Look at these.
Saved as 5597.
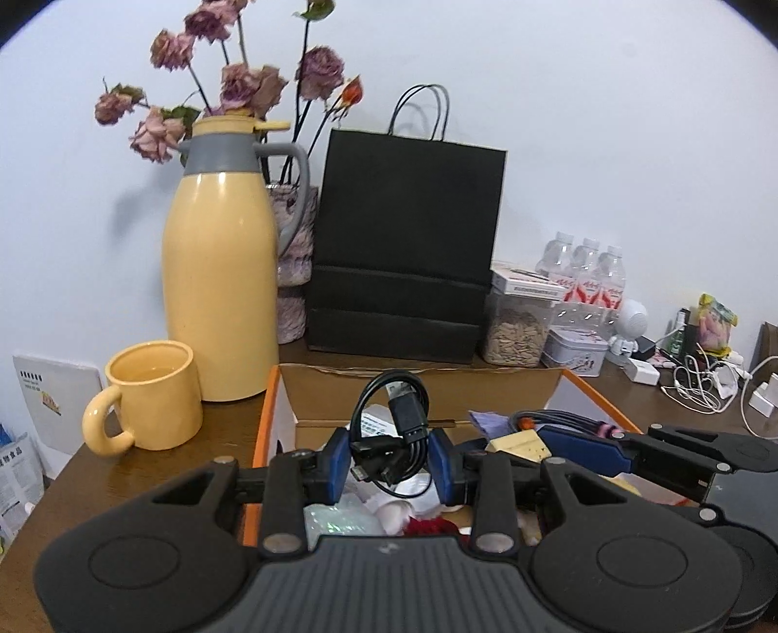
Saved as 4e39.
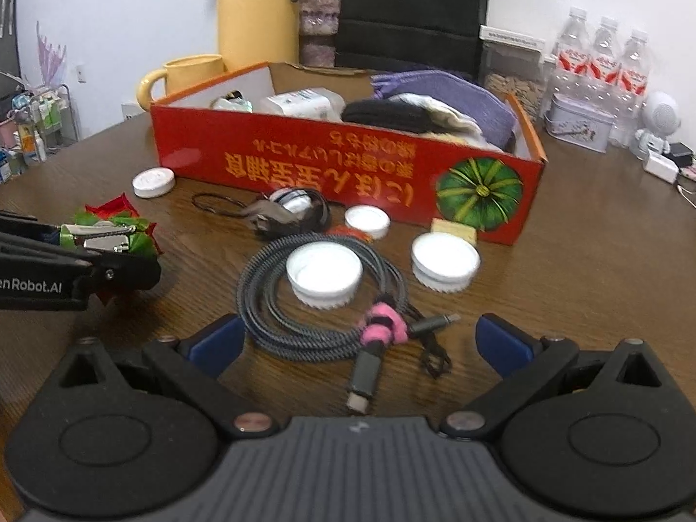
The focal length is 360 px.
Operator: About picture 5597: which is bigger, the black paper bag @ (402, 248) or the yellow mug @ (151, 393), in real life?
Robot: the black paper bag
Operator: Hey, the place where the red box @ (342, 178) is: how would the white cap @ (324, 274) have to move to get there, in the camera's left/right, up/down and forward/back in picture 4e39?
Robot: 0.2 inches right / 2.4 inches up / 2.6 inches forward
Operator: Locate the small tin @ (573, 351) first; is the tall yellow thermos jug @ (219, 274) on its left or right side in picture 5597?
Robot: left
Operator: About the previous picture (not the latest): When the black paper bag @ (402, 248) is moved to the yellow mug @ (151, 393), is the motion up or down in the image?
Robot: down
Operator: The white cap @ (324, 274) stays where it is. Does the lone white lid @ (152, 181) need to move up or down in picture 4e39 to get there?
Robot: down
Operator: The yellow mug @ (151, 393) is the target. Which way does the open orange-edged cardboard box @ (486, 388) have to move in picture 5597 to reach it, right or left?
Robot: left
